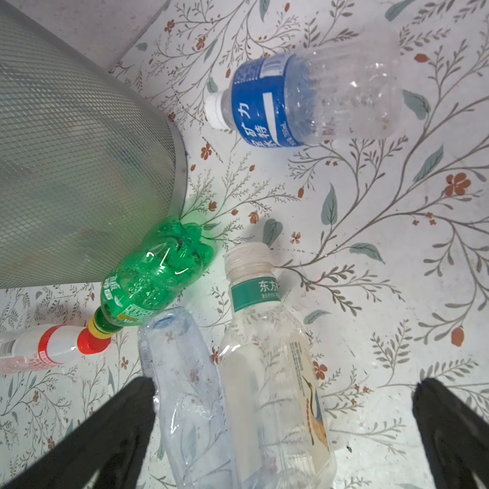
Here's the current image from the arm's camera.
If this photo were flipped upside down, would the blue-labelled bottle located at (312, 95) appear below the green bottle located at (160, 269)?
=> Yes
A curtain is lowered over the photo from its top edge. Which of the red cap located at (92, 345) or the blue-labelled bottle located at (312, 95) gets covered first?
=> The blue-labelled bottle
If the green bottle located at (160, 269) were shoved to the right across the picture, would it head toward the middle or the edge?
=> The middle
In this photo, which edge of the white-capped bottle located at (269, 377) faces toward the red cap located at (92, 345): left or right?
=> Left
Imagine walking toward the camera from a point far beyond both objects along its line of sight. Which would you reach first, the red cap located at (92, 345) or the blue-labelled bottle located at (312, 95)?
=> The red cap
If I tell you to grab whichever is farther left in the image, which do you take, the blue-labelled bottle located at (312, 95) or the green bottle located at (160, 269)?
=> The green bottle
